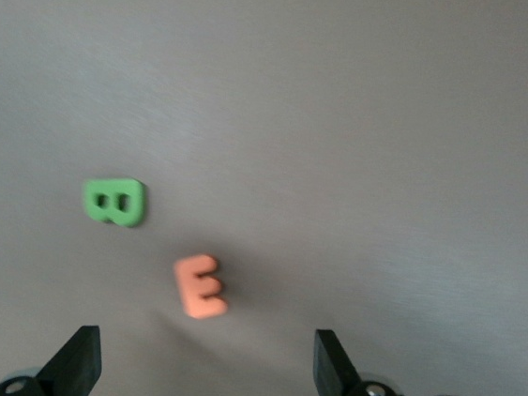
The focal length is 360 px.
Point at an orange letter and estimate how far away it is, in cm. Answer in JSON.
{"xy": [200, 288], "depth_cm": 19.7}
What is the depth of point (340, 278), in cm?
20.0
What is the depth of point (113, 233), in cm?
20.5
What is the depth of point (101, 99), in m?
0.20
